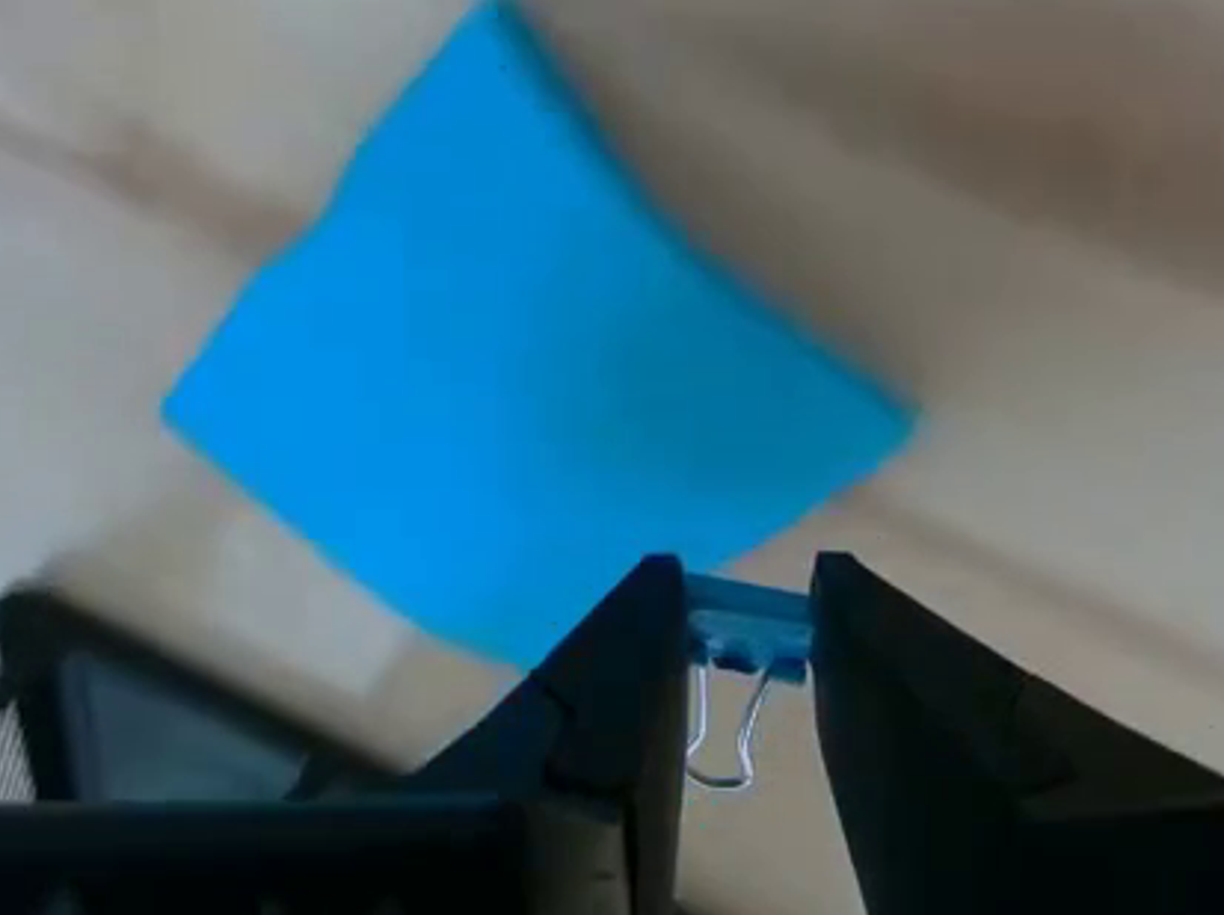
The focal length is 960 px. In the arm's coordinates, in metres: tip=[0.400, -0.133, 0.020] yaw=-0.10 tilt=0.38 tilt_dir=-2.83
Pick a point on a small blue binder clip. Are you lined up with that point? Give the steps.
Small blue binder clip: at (745, 635)
Spot straight below the gripper: (736, 586)
Offset right in the image ≈ 0.003 m
Offset up in the image ≈ 0.000 m
Image right, in the arm's axes = (cos(yaw), sin(yaw)) = (cos(-0.10), sin(-0.10)) = (0.995, -0.100)
Image up, in the arm's axes = (-sin(yaw), cos(yaw)) = (0.100, 0.995)
Move = offset right · image right + offset up · image up = 0.003 · (0.995, -0.100) + 0.000 · (0.100, 0.995) = (0.003, 0.000) m
Target = tip + move = (0.400, -0.133) + (0.003, 0.000) = (0.403, -0.133) m
Length of the move = √(0.003² + 0.000²) = 0.003 m
Lined up (within 0.02 m)? 0.003 < 0.02, so yes
